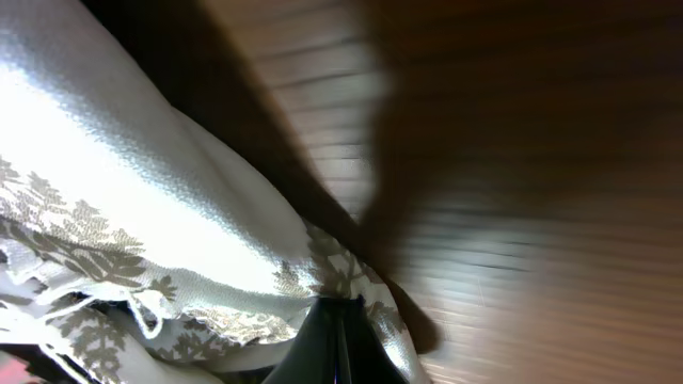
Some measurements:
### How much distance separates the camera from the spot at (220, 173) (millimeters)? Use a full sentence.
From the viewpoint of this photo, the spot at (220, 173) is 74 millimeters away.

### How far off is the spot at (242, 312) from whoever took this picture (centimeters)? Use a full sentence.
The z-distance from the camera to the spot at (242, 312) is 9.3 centimeters.

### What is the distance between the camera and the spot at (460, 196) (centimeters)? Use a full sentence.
In camera coordinates, the spot at (460, 196) has a depth of 6.6 centimeters.

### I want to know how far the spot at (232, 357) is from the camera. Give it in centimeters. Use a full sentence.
From where the picture was taken, the spot at (232, 357) is about 11.8 centimeters away.

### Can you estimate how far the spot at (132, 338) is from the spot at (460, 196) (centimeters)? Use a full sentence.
The spot at (132, 338) lies at a distance from the spot at (460, 196) of about 11.5 centimeters.

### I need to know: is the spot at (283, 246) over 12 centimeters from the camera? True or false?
False

